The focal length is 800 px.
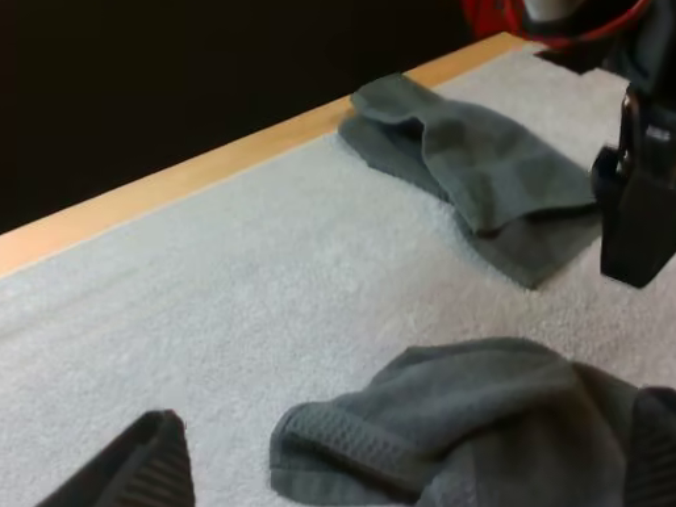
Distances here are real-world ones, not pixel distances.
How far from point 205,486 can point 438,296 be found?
195 mm

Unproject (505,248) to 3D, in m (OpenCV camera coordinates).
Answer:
(0.117, -0.003, 0.553)

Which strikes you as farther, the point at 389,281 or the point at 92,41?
the point at 92,41

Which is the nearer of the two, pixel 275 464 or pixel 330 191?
pixel 275 464

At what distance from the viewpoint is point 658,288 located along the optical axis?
0.524 meters

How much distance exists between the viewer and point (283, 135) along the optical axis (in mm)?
713

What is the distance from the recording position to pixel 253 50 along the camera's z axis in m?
0.850

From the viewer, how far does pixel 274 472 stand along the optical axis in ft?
1.425

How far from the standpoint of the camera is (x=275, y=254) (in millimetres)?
576

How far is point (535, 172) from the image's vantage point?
615 millimetres

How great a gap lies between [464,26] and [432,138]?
1.100 ft

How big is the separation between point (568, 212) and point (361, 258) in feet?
0.512

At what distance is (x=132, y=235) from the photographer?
1.982 feet

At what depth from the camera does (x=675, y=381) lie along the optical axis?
1.528 feet

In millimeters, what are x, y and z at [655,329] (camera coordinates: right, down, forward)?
(199, 47, 496)

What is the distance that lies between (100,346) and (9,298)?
86 millimetres

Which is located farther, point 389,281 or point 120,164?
point 120,164

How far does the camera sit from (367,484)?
42.5 centimetres

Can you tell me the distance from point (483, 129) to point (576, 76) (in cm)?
18.4

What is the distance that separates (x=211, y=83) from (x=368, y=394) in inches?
19.57

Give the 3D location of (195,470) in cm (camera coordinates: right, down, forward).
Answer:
(-7.7, 11.8, 43.9)
